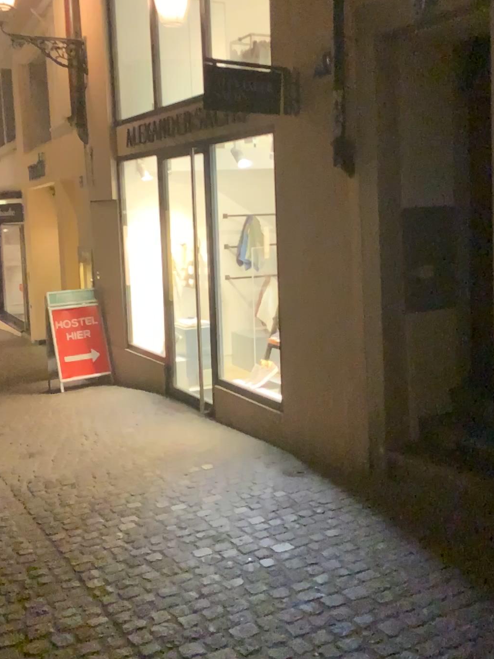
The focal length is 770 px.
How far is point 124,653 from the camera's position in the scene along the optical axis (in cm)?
315

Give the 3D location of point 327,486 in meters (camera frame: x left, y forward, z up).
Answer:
(-0.51, 4.94, -0.99)

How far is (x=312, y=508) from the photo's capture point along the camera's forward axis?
15.0 feet

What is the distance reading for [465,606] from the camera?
3.27 metres

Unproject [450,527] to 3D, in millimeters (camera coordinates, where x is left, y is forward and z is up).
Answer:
(-1064, 4091, -1024)

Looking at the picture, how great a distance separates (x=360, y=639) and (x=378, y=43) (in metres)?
3.26

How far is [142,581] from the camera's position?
12.4 feet

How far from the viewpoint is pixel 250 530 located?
433 cm

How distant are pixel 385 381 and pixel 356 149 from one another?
1464 millimetres

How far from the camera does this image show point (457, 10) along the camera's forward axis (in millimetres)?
3944

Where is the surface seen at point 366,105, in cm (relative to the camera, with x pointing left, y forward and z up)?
(-74, 462, 137)

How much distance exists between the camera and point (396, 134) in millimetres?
4648

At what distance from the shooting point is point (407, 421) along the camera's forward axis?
4.93 m

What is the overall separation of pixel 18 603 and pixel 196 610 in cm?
84

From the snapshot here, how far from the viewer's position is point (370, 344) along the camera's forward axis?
192 inches
